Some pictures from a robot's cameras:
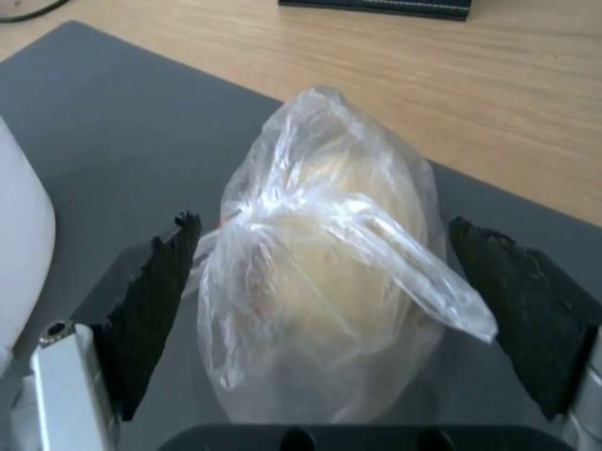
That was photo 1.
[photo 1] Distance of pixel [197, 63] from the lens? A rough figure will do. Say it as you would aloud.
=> Thirty-one centimetres
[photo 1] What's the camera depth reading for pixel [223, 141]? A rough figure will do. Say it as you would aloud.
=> Twenty-four centimetres
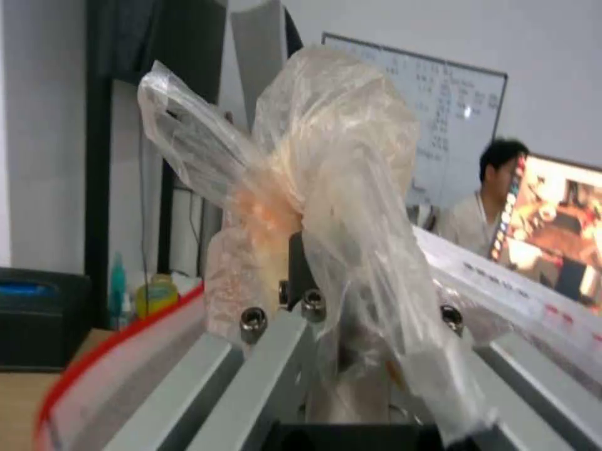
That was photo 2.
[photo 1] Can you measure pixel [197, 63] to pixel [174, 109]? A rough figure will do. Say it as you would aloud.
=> Six centimetres
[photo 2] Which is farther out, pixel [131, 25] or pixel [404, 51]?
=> Pixel [404, 51]
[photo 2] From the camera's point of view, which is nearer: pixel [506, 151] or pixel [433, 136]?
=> Pixel [506, 151]
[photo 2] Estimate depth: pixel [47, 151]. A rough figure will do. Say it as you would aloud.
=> Sixty-eight centimetres
